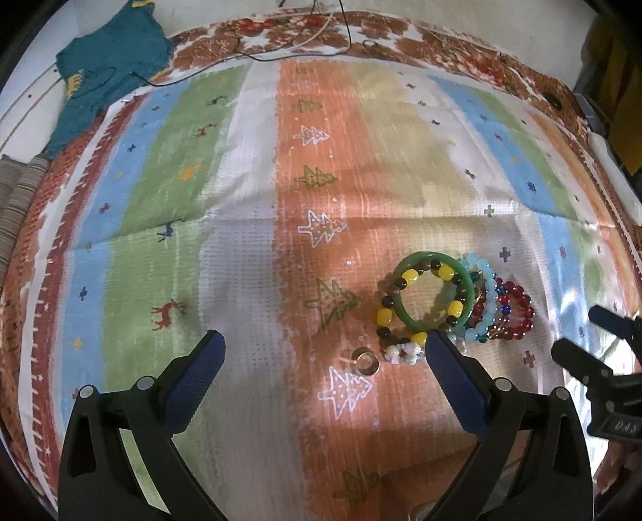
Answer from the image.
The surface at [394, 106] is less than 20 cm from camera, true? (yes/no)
no
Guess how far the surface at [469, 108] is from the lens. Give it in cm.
I'd estimate 34.2 cm.
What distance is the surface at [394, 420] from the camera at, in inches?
Close to 6.0 in.
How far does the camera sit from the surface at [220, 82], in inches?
Somewhere near 12.6 in.
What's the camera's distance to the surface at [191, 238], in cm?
Estimated at 19.7 cm.
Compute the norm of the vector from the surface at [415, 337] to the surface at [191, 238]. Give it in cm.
Around 20.5 cm.
